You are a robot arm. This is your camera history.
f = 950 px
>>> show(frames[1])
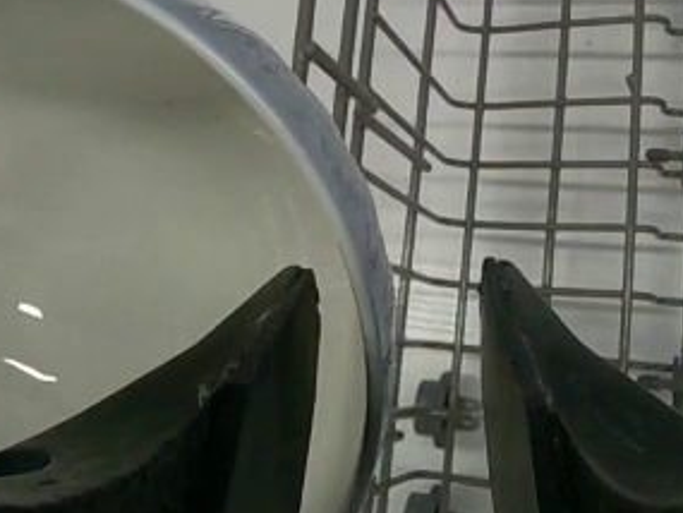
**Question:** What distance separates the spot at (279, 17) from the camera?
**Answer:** 53 cm

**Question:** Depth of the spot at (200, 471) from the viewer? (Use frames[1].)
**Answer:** 8 cm

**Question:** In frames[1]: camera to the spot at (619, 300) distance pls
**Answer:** 43 cm

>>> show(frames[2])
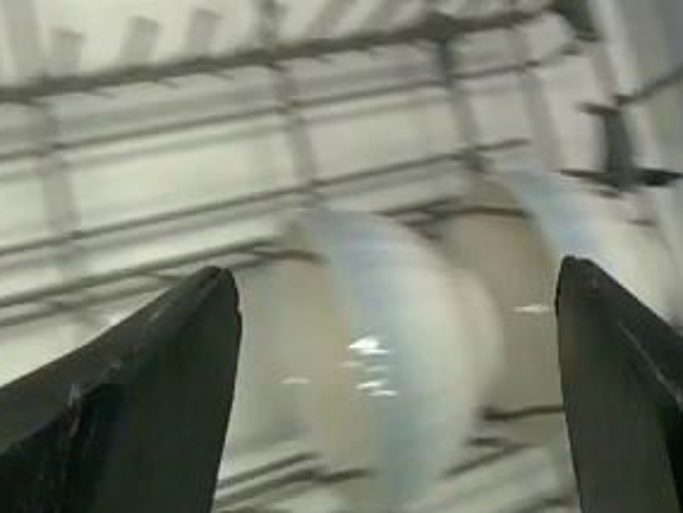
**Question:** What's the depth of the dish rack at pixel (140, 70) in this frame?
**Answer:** 45 cm

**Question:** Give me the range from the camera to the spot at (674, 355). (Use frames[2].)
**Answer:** 10 cm

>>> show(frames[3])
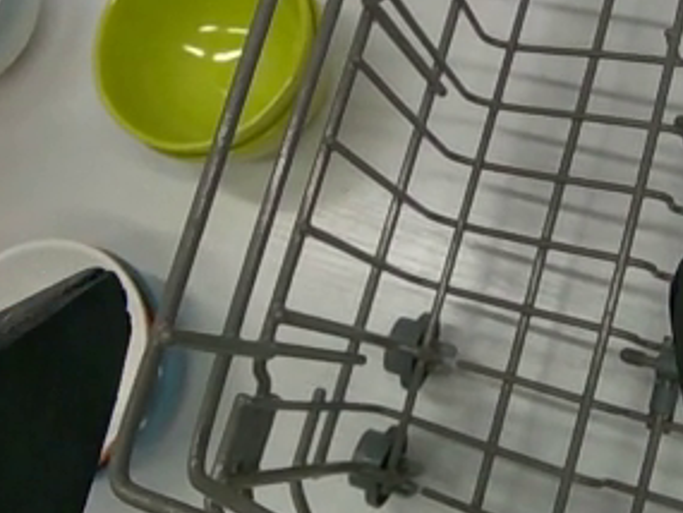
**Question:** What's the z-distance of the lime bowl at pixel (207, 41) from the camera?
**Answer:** 49 cm

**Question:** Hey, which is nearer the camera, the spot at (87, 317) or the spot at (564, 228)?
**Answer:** the spot at (87, 317)

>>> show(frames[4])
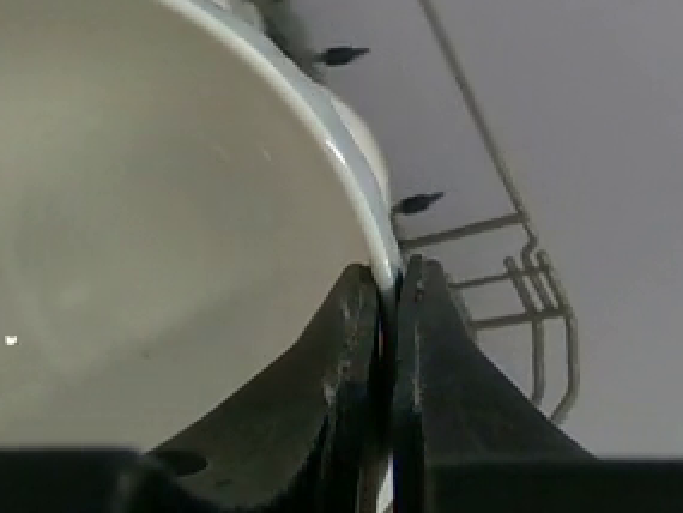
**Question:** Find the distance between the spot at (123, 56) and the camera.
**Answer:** 16 cm

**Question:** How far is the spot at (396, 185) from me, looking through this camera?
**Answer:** 49 cm

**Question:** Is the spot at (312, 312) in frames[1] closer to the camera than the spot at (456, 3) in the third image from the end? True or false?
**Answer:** true

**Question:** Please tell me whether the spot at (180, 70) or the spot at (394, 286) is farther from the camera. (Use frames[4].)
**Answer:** the spot at (180, 70)

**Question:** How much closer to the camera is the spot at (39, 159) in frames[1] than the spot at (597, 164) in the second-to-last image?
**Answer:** 25 cm

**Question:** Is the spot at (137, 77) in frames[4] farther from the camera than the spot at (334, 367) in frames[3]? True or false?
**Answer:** false

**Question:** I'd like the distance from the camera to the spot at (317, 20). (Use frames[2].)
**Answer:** 49 cm

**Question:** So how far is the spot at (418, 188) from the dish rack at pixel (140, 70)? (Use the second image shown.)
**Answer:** 15 cm

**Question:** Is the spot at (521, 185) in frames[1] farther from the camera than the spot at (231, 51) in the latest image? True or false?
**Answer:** true

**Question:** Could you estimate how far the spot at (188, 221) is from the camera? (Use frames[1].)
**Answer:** 18 cm

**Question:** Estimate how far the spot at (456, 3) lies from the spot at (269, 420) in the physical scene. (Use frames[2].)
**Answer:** 24 cm

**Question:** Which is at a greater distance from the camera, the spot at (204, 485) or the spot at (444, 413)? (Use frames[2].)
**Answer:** the spot at (444, 413)

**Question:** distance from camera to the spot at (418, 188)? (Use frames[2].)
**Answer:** 50 cm

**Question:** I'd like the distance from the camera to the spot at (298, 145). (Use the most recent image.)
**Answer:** 14 cm

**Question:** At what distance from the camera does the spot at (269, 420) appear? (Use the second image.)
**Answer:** 44 cm

